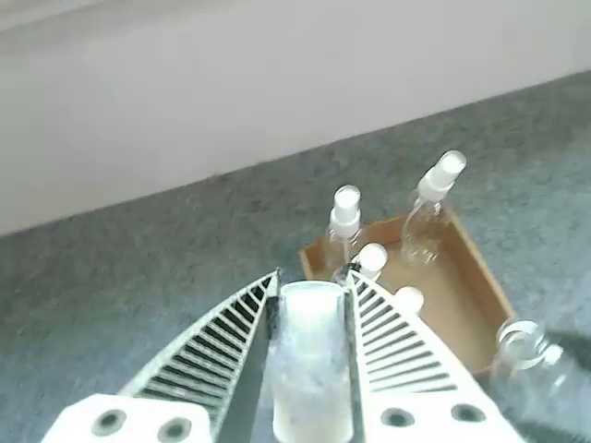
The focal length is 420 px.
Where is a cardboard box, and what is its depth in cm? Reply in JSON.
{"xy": [466, 306], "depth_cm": 39.3}
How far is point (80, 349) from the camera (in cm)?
42.8
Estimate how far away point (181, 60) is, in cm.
40.8
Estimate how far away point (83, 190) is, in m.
0.507
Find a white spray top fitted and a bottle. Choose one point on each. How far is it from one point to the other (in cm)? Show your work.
White spray top fitted: at (436, 184), depth ≈ 32.5 cm
Bottle: at (343, 239), depth ≈ 34.0 cm
Difference across the image ≈ 8.3 cm
Depth difference = 34.0 - 32.5 = 1.5 cm
Straight-line distance = √(difference across the image² + depth difference²) = √(8.3² + 1.5²) = 8.4 cm
